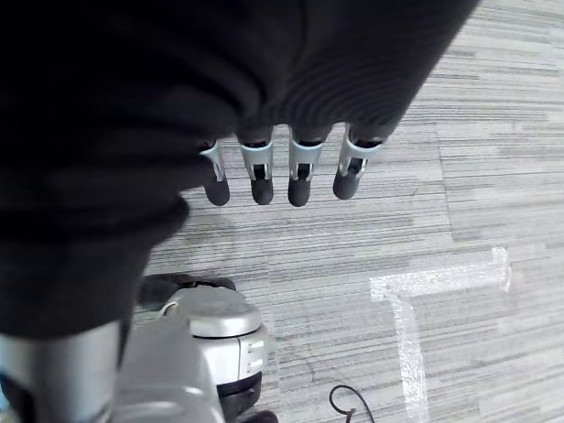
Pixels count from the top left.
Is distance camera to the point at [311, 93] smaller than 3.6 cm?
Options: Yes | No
No
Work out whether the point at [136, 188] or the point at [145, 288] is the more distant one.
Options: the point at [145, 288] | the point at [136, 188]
the point at [145, 288]
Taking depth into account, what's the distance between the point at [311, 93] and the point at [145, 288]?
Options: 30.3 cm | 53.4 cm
53.4 cm
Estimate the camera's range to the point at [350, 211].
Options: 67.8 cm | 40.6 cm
67.8 cm
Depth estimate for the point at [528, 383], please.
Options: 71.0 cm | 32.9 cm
71.0 cm
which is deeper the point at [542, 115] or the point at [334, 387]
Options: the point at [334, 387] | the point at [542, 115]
the point at [542, 115]
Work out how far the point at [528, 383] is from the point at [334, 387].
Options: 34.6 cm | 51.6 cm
51.6 cm
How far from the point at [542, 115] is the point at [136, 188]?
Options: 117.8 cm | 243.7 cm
117.8 cm
